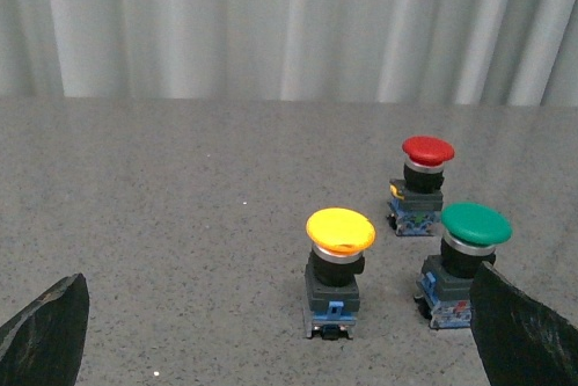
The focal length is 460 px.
<question>To switch this shot from landscape to portrait, suppose you rotate it a quarter turn to the left, counterclockwise. Would the green button at (x=475, y=224) then sit below or above the yellow button at (x=341, y=232)?</question>
<answer>above</answer>
<question>If the left and right halves of the photo were swapped, would the red button at (x=426, y=151) end up in the left half?</question>
<answer>yes</answer>
<question>To bring the green button at (x=475, y=224) into the middle of the view after focusing on the yellow button at (x=341, y=232), should I tell the operator to pan left or right?</question>
<answer>right</answer>
